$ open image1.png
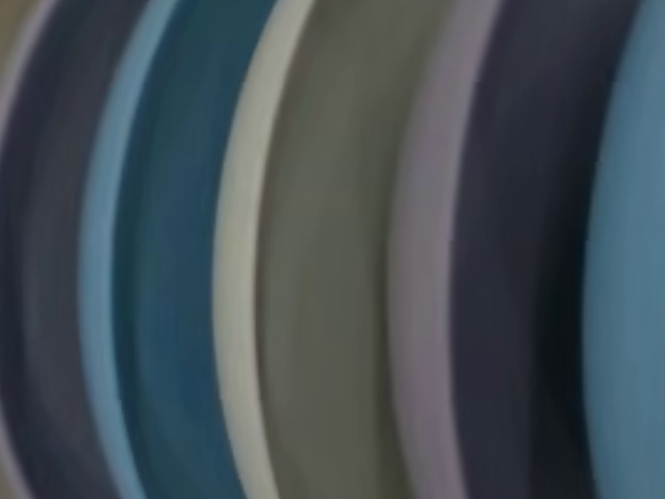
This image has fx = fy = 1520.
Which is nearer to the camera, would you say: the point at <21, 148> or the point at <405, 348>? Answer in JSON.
{"value": "point at <405, 348>"}

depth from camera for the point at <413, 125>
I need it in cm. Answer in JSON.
{"value_cm": 25.1}

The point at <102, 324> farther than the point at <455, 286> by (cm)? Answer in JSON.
{"value_cm": 4.3}

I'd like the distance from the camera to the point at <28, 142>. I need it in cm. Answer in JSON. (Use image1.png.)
{"value_cm": 32.1}

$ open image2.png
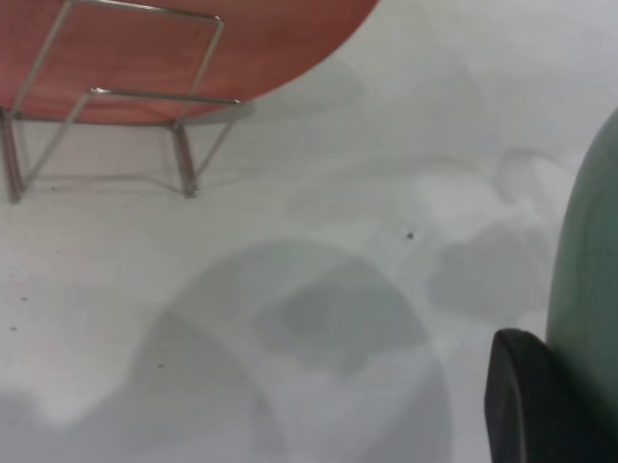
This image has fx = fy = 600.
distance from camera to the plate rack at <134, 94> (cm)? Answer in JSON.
{"value_cm": 30.6}

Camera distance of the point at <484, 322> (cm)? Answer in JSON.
{"value_cm": 40.3}

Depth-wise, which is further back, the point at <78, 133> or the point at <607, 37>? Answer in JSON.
{"value": "point at <607, 37>"}

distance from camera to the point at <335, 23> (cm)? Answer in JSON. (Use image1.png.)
{"value_cm": 27.8}

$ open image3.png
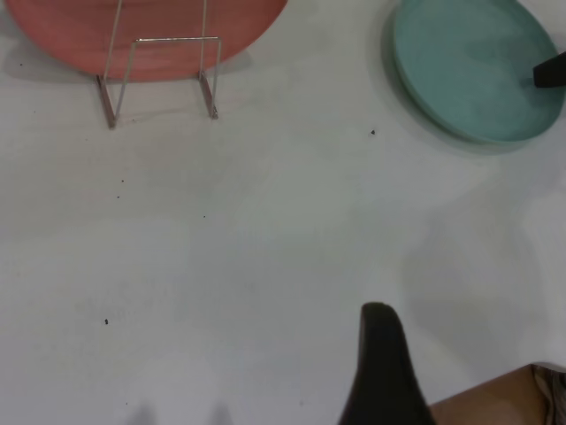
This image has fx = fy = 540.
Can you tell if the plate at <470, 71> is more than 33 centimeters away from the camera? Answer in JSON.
{"value": true}

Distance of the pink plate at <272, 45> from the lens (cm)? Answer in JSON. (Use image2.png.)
{"value_cm": 30.4}

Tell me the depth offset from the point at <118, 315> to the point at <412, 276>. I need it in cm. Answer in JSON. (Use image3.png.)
{"value_cm": 7.9}

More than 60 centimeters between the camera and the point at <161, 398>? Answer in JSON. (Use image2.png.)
{"value": false}

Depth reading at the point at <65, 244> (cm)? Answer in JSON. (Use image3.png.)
{"value_cm": 39.1}

